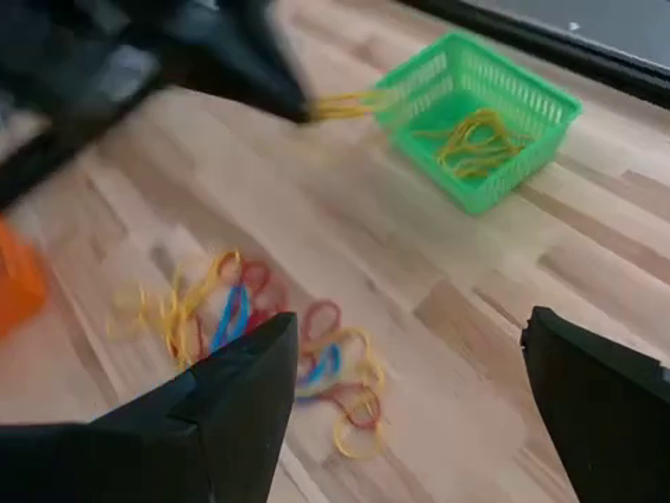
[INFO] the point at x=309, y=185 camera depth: 44.7 centimetres
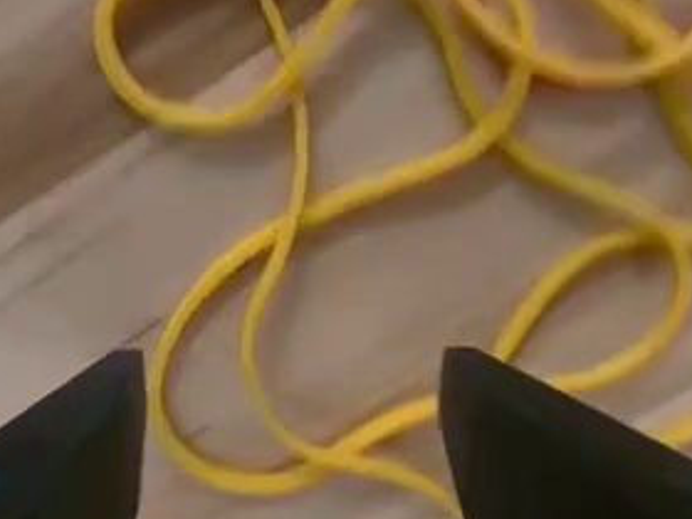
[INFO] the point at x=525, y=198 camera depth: 11.4 centimetres
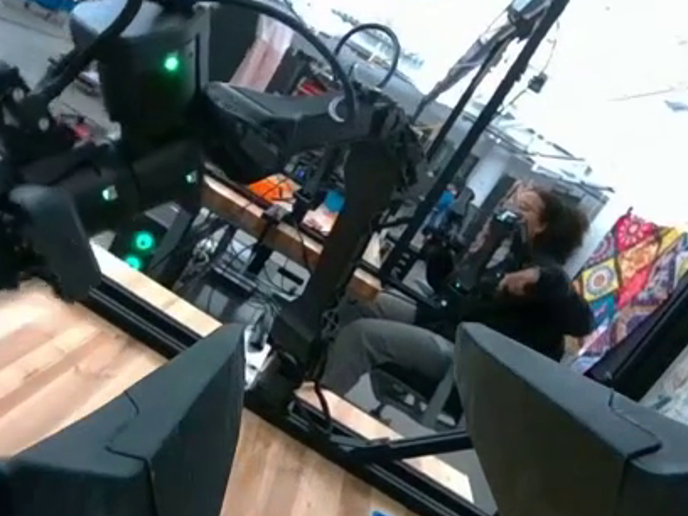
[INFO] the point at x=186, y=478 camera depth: 6.9 centimetres
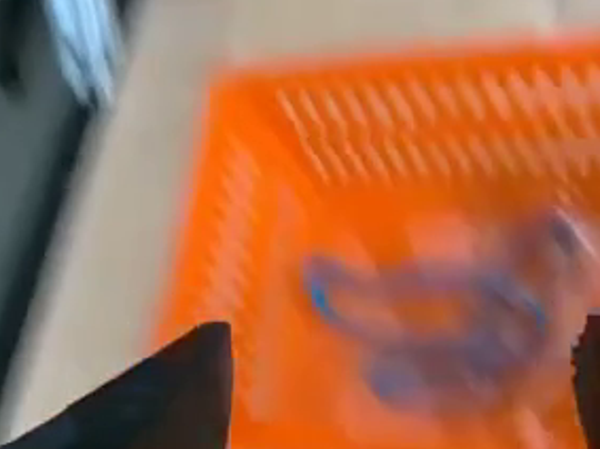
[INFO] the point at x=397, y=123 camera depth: 20.9 centimetres
